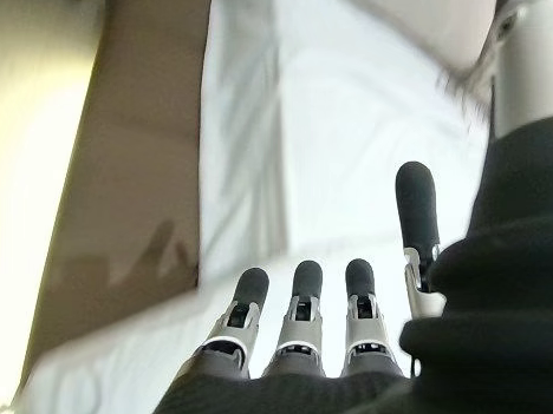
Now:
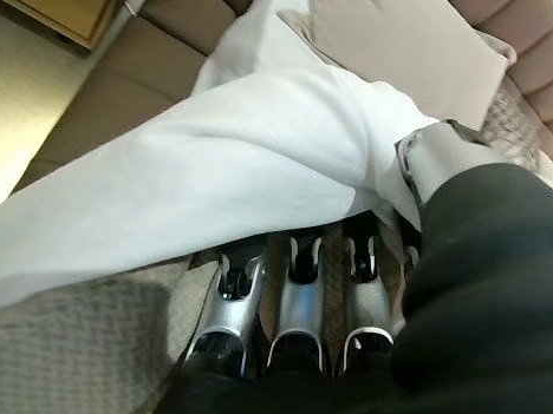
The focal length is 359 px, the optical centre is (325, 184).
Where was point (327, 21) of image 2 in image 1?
out of view
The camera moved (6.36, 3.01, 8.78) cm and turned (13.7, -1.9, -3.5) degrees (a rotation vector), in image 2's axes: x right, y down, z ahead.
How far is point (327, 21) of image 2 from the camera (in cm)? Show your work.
Same point in image 1: out of view, so can't triangulate
Estimated depth ≈ 73.8 cm
